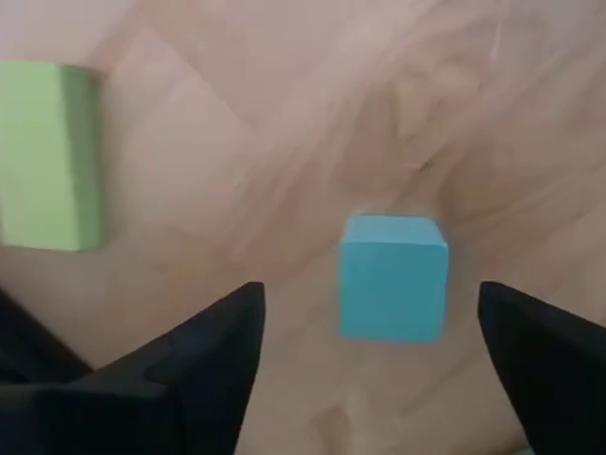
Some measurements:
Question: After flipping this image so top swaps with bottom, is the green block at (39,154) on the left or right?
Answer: Left.

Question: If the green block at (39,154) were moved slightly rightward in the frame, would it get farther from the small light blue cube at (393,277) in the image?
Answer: No.

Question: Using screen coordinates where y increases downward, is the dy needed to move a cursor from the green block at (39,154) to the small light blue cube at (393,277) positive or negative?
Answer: Positive.

